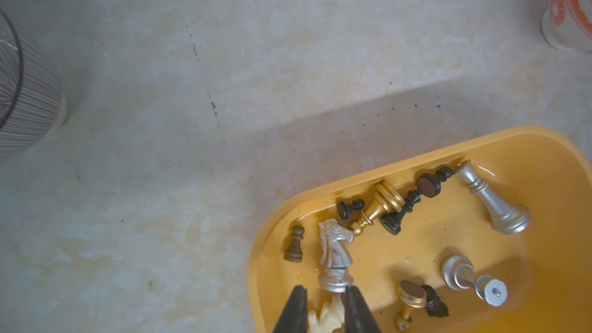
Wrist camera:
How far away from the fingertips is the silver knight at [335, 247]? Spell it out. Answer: Eight centimetres.
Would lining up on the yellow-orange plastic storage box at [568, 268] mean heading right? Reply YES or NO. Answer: YES.
